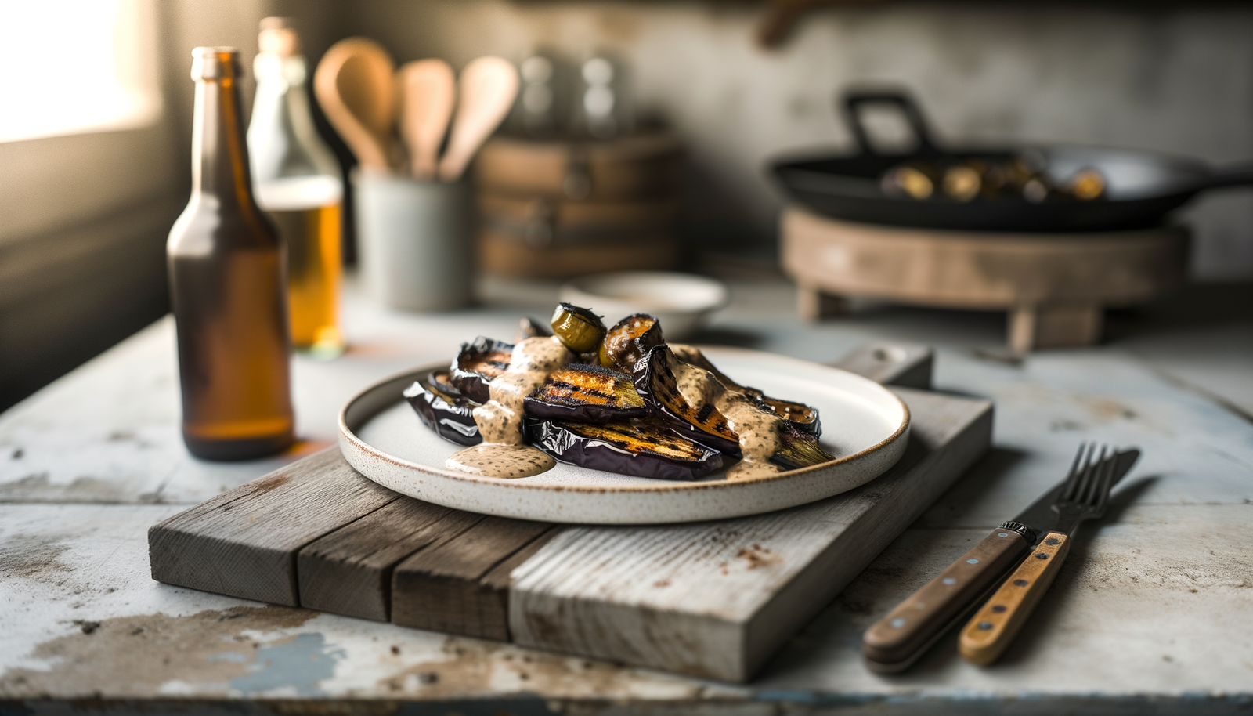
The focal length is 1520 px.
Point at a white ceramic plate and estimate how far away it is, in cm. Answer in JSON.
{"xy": [630, 498], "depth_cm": 68.5}
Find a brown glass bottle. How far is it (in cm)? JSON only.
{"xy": [227, 285], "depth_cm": 84.8}
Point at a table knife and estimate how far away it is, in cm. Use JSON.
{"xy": [965, 582], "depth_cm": 66.3}
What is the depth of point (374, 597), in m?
0.674
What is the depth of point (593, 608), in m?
0.636
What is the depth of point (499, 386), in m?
0.762
